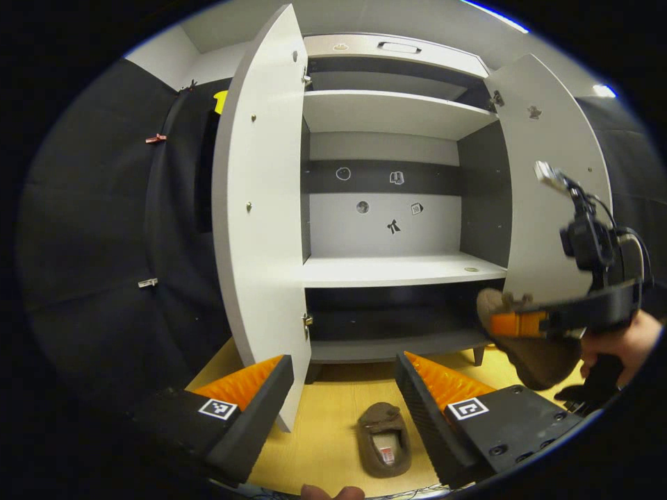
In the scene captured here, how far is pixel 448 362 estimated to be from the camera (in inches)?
18.98

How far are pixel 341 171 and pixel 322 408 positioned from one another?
2.385 ft

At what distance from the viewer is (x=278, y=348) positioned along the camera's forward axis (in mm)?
239

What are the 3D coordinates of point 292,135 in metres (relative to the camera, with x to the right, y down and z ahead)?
(-0.068, -0.209, 0.311)

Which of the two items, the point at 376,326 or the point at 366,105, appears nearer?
the point at 366,105

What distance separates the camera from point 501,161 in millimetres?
384

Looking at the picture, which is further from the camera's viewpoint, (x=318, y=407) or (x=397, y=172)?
(x=397, y=172)

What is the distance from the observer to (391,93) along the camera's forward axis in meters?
0.359

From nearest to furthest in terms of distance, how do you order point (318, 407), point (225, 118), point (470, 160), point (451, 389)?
1. point (451, 389)
2. point (225, 118)
3. point (318, 407)
4. point (470, 160)

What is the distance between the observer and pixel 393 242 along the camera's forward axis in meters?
0.670

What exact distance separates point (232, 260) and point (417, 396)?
0.517ft

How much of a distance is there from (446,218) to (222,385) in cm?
73.8

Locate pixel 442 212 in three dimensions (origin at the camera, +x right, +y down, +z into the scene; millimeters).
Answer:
(354, -139, 651)

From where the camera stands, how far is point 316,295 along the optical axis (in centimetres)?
67.2

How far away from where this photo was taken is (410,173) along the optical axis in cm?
63.7

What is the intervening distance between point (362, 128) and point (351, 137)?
0.063m

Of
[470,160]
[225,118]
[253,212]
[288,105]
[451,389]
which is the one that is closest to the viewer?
[451,389]

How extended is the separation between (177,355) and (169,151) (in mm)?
1052

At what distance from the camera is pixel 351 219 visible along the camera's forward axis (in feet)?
2.179

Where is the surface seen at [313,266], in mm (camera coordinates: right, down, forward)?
(-48, 43, 515)

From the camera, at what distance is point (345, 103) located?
407 mm

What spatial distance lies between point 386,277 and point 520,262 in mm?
300

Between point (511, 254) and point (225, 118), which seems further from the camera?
point (511, 254)
